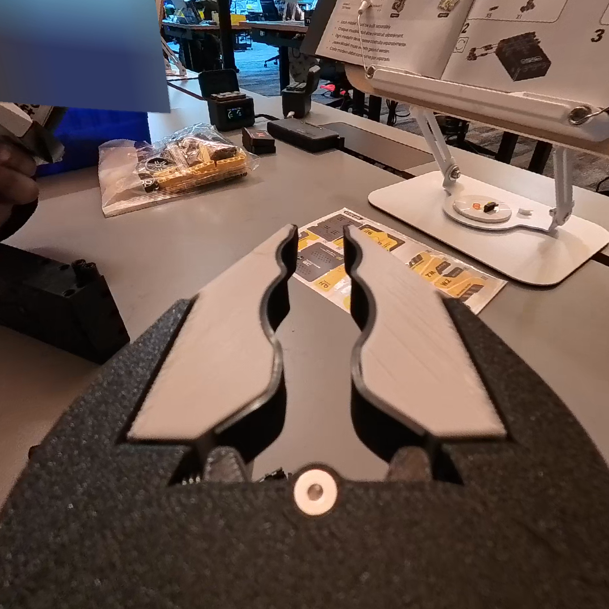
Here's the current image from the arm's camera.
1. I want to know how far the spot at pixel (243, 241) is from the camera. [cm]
35.6 centimetres.
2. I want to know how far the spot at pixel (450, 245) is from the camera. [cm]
34.8 centimetres.
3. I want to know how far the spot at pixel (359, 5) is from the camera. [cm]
33.9 centimetres.
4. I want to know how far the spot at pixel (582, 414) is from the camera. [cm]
21.0 centimetres.
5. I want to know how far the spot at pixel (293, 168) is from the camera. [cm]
49.8 centimetres.
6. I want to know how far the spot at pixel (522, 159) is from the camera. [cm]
244.6 centimetres.
